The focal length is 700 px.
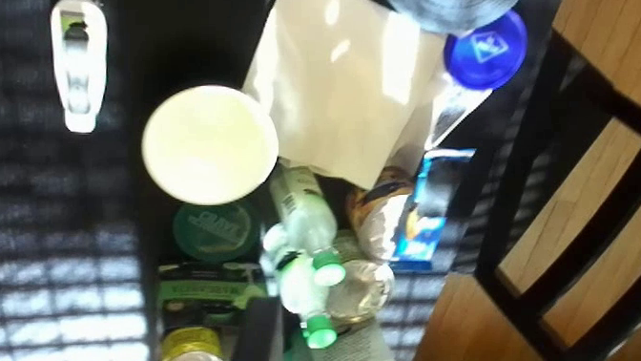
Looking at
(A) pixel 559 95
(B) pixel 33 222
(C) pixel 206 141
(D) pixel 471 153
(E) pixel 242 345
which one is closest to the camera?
(E) pixel 242 345

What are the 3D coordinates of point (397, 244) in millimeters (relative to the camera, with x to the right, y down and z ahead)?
(90, 74, 809)

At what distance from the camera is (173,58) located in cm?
63.7

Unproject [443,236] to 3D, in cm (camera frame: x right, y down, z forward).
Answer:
(14.8, 6.7, 83.5)

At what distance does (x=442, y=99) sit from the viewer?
0.723 metres

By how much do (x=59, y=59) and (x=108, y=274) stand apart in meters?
0.246

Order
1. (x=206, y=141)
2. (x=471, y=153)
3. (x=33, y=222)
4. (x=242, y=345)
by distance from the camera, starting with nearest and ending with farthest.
(x=242, y=345) → (x=206, y=141) → (x=33, y=222) → (x=471, y=153)

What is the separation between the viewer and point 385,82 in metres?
0.697

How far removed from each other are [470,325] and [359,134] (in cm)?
167.5

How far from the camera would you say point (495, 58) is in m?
0.710

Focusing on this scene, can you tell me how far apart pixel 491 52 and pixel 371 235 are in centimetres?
22.4

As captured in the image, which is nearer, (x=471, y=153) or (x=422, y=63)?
(x=422, y=63)

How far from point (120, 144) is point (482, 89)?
36.1cm

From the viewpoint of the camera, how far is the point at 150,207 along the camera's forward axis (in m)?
0.706

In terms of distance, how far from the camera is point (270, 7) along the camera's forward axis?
63.6 cm

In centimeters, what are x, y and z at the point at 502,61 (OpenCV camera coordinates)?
(18.4, -11.9, 71.3)

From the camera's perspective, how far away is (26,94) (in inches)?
24.59

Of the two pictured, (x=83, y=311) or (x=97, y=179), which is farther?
(x=83, y=311)

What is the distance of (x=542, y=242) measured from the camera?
209.0cm

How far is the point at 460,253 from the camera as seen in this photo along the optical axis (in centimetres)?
85.6

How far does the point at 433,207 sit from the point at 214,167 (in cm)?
28.7

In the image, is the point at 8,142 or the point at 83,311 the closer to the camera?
the point at 8,142

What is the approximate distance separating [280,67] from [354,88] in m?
0.077
